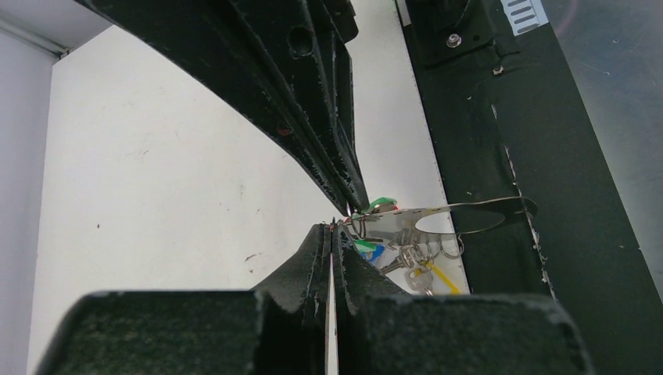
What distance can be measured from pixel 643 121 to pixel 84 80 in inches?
31.61

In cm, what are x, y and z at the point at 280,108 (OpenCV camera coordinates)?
(-2.0, -2.9, 12.2)

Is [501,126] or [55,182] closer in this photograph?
[501,126]

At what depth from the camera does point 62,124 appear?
24.60 inches

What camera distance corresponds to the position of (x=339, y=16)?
150 millimetres

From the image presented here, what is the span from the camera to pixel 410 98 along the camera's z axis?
1.145 feet

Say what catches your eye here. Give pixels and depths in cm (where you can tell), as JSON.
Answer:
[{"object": "keyring", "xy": [395, 221]}, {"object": "blue-tagged key", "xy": [376, 251], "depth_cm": 33.2}, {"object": "yellow tag", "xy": [443, 278], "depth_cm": 30.6}]

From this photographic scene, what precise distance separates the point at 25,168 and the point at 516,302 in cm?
82.7

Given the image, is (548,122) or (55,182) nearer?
(548,122)

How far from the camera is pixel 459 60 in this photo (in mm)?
333

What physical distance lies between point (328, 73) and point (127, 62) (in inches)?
22.72

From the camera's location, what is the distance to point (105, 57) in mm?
601

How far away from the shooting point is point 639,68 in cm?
27.1

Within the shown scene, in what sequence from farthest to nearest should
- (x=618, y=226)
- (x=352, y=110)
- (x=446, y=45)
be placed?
(x=446, y=45)
(x=618, y=226)
(x=352, y=110)

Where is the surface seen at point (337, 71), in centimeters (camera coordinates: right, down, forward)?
(0.1, -5.4, 15.3)

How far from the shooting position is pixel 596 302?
0.839 feet

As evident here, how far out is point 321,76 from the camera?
0.118m

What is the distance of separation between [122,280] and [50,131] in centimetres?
37.4
